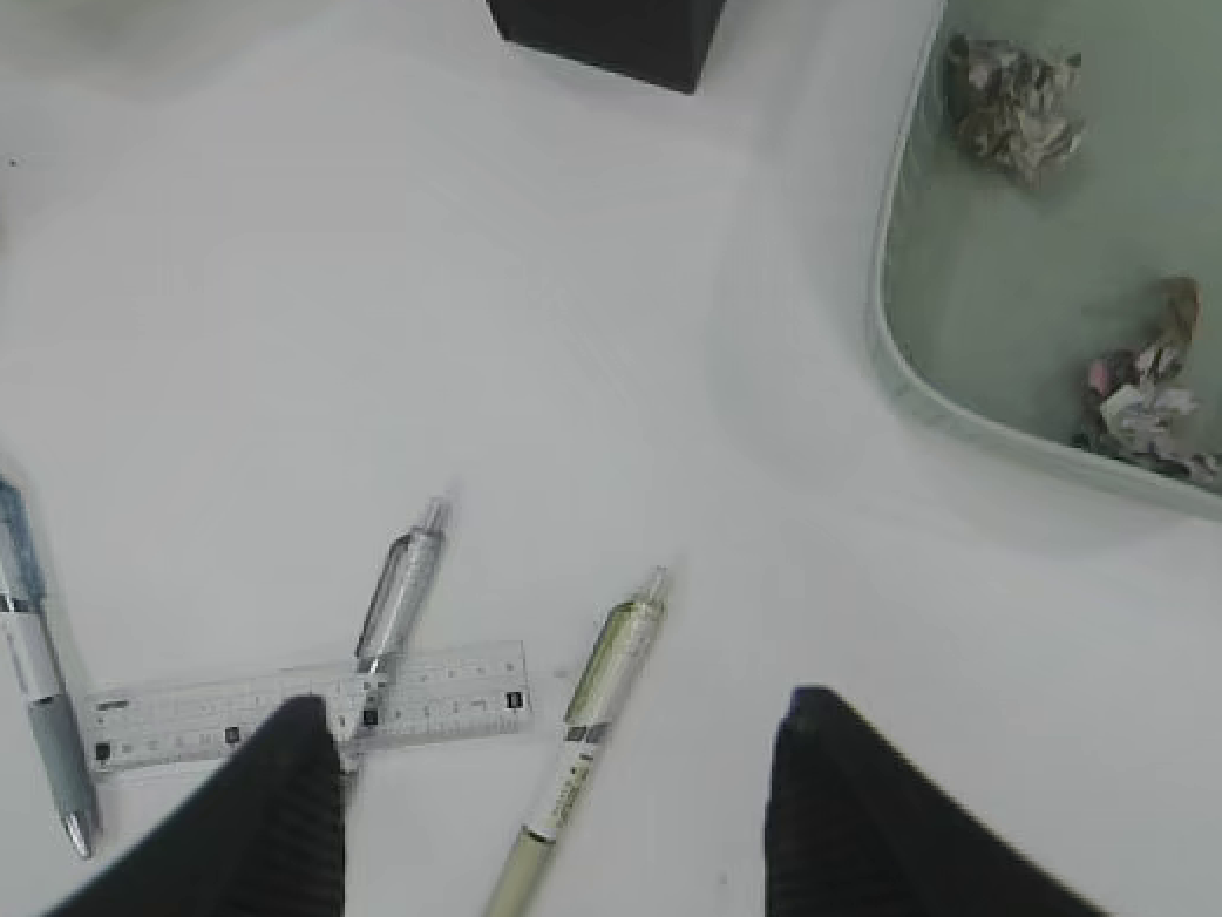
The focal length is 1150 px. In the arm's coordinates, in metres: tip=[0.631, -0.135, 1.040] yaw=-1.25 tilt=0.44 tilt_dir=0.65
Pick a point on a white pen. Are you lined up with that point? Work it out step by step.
White pen: at (627, 639)
Where the gripper would land: (651, 550)
Gap right in the image ~ -0.007 m
Gap up in the image ~ -0.027 m
Image right, in the arm's axes = (cos(yaw), sin(yaw)) = (cos(-1.25), sin(-1.25)) = (0.315, -0.949)
Image up, in the arm's axes = (-sin(yaw), cos(yaw)) = (0.949, 0.315)
Move = gap right * image right + gap up * image up = -0.007 * (0.315, -0.949) + (-0.027) * (0.949, 0.315) = (-0.028, -0.002) m
Goal = tip + move = (0.631, -0.135) + (-0.028, -0.002) = (0.603, -0.137) m
Length of the move = sqrt((-0.028)**2 + (-0.002)**2) = 0.028 m
Lined up (within 0.02 m)? 0.028 >= 0.02, so no
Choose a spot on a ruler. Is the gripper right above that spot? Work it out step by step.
Ruler: at (458, 693)
Where the gripper would land: (651, 550)
Gap right in the image ~ -0.064 m
Gap up in the image ~ -0.047 m
Image right, in the arm's axes = (cos(yaw), sin(yaw)) = (cos(-1.25), sin(-1.25)) = (0.315, -0.949)
Image up, in the arm's axes = (-sin(yaw), cos(yaw)) = (0.949, 0.315)
Move = gap right * image right + gap up * image up = -0.064 * (0.315, -0.949) + (-0.047) * (0.949, 0.315) = (-0.065, 0.046) m
Goal = tip + move = (0.631, -0.135) + (-0.065, 0.046) = (0.566, -0.089) m
Length of the move = sqrt((-0.065)**2 + 0.046**2) = 0.080 m
Lined up (within 0.02 m)? 0.080 >= 0.02, so no
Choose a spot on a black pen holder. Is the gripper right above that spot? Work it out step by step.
Black pen holder: at (641, 22)
Where the gripper would land: (651, 550)
Gap right in the image ~ -0.001 m
Gap up in the image ~ 0.164 m
Image right, in the arm's axes = (cos(yaw), sin(yaw)) = (cos(-1.25), sin(-1.25)) = (0.315, -0.949)
Image up, in the arm's axes = (-sin(yaw), cos(yaw)) = (0.949, 0.315)
Move = gap right * image right + gap up * image up = -0.001 * (0.315, -0.949) + 0.164 * (0.949, 0.315) = (0.155, 0.053) m
Goal = tip + move = (0.631, -0.135) + (0.155, 0.053) = (0.786, -0.082) m
Length of the move = sqrt(0.155**2 + 0.053**2) = 0.164 m
Lined up (within 0.02 m)? 0.164 >= 0.02, so no
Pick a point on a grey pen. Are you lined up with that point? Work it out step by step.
Grey pen: at (1, 521)
Where the gripper would land: (651, 550)
Gap right in the image ~ -0.226 m
Gap up in the image ~ 0.010 m
Image right, in the arm's axes = (cos(yaw), sin(yaw)) = (cos(-1.25), sin(-1.25)) = (0.315, -0.949)
Image up, in the arm's axes = (-sin(yaw), cos(yaw)) = (0.949, 0.315)
Move = gap right * image right + gap up * image up = -0.226 * (0.315, -0.949) + 0.010 * (0.949, 0.315) = (-0.062, 0.218) m
Goal = tip + move = (0.631, -0.135) + (-0.062, 0.218) = (0.569, 0.083) m
Length of the move = sqrt((-0.062)**2 + 0.218**2) = 0.227 m
Lined up (within 0.02 m)? 0.227 >= 0.02, so no
